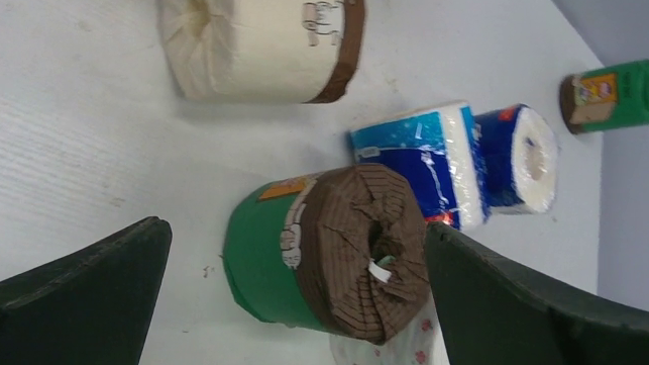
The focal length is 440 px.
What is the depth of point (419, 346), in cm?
31.7
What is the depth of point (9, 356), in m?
0.073
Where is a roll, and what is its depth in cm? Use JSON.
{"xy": [262, 20], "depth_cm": 26.0}
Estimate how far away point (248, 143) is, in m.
0.363
